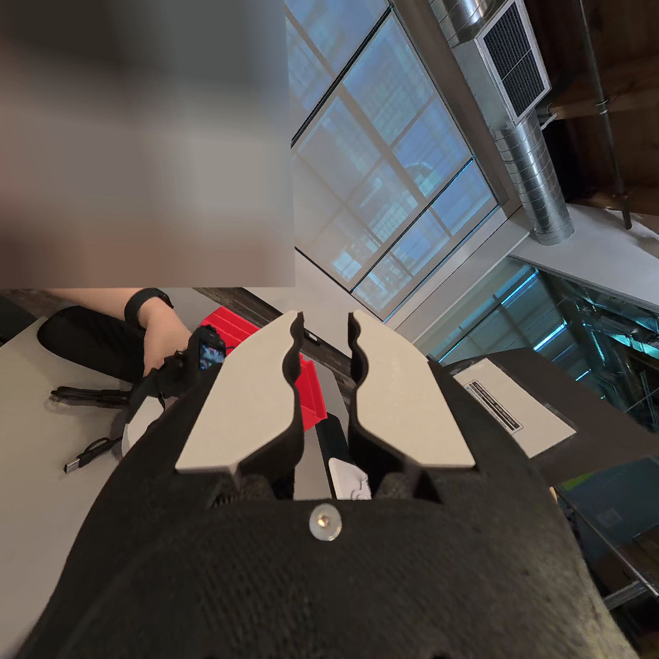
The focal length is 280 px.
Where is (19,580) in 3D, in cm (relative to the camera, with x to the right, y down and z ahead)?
(-26.4, 21.4, 23.6)

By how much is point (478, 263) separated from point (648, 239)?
1389mm

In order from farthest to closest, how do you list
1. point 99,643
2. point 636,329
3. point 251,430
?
point 636,329 > point 251,430 > point 99,643

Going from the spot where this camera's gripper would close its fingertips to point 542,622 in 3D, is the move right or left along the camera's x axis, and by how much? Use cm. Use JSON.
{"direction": "right", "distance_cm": 3.2}

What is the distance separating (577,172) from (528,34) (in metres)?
1.822

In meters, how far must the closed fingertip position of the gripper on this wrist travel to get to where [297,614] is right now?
0.116

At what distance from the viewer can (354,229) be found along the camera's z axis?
316.2cm

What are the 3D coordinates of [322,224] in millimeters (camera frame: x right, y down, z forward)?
(-78, -1155, 3056)

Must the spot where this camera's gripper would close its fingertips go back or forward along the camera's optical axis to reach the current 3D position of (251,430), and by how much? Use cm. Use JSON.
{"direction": "back", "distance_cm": 7.4}

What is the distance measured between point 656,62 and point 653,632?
16.553 feet

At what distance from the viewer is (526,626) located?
3.9 cm

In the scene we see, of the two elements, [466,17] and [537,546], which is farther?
[466,17]

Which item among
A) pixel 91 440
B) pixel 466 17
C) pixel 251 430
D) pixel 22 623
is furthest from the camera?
pixel 466 17

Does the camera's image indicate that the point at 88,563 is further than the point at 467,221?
No

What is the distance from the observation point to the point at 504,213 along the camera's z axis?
11.220 ft

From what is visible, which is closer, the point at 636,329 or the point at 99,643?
the point at 99,643

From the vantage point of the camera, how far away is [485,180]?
10.618 feet

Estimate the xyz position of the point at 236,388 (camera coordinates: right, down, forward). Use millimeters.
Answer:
(-28, 18, 84)

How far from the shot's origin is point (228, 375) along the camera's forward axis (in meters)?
0.090

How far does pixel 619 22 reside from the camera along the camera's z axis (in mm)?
1883

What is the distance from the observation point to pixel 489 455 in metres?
0.066

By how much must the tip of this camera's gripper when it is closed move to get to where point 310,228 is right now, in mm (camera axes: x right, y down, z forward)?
(-205, -1102, 2898)

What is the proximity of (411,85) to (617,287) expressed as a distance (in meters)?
2.596

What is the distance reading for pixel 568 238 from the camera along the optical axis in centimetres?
292.0

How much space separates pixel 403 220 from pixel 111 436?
342.2cm

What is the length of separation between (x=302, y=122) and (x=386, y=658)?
125.40 inches

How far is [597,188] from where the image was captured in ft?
9.691
